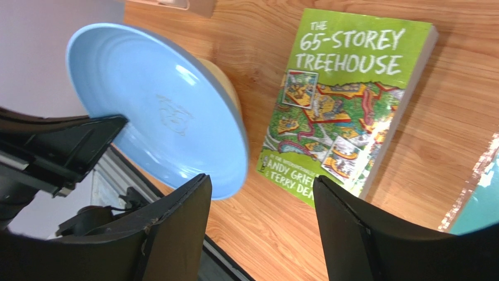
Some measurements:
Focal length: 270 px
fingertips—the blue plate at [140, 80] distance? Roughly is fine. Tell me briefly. Something like 18 cm.
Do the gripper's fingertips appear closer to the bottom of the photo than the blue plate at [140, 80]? Yes.
